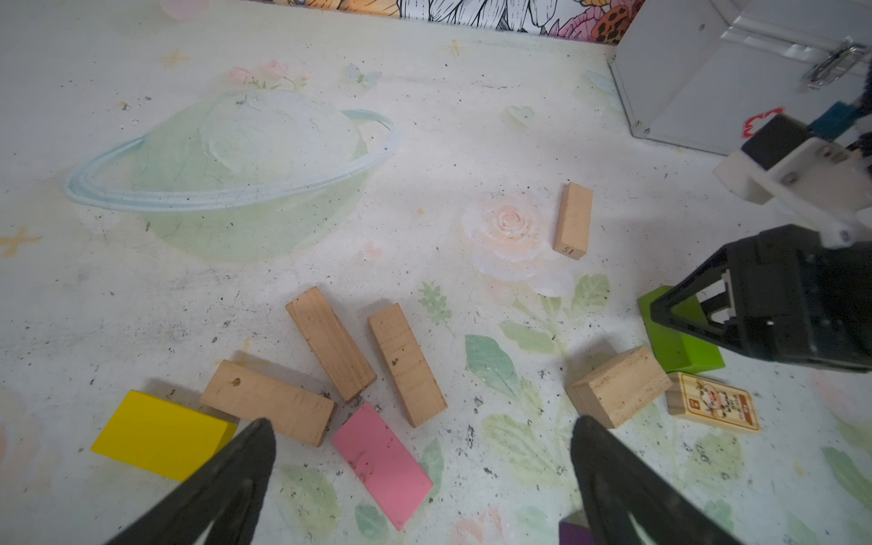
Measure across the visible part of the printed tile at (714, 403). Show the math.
Physical span: about 3.2 cm
Opposite edges: (709, 425), (720, 384)
Apparent span = sqrt((720 - 709)^2 + (425 - 384)^2) = 42 px
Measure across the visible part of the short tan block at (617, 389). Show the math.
Physical span: about 6.6 cm
Opposite edges: (580, 413), (659, 364)
Apparent span = sqrt((659 - 580)^2 + (413 - 364)^2) = 93 px
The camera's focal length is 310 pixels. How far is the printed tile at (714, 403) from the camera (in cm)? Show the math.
Distance from the camera = focal length * physical span / apparent span = 310 * 3.2 / 42 = 23.6 cm
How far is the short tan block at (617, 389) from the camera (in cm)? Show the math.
Distance from the camera = focal length * physical span / apparent span = 310 * 6.6 / 93 = 22.0 cm
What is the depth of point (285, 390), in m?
0.190
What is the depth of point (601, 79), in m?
0.436
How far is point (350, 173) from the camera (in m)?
0.292
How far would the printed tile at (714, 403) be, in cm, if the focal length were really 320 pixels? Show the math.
Distance from the camera = focal length * physical span / apparent span = 320 * 3.2 / 42 = 24.4 cm
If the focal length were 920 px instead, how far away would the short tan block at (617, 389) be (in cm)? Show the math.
Distance from the camera = focal length * physical span / apparent span = 920 * 6.6 / 93 = 65.3 cm
